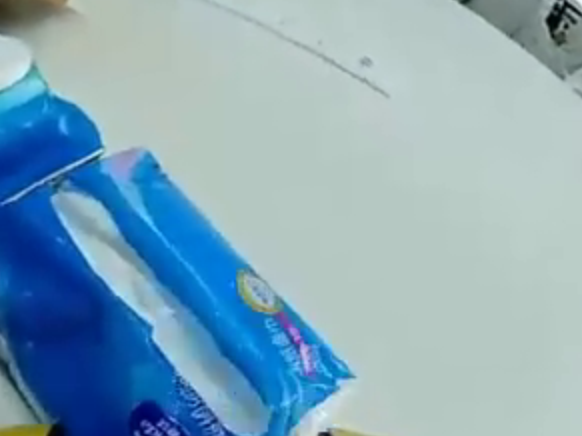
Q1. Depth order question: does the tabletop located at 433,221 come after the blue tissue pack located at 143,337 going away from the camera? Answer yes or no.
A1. yes

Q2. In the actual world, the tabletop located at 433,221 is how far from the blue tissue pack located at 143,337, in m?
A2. roughly 0.223 m

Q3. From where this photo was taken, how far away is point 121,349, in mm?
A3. I'd estimate 108 mm.

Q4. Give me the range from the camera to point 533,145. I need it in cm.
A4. Maybe 44.1 cm.

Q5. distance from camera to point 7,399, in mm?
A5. That's 129 mm.

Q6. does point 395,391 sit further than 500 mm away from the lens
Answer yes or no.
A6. no

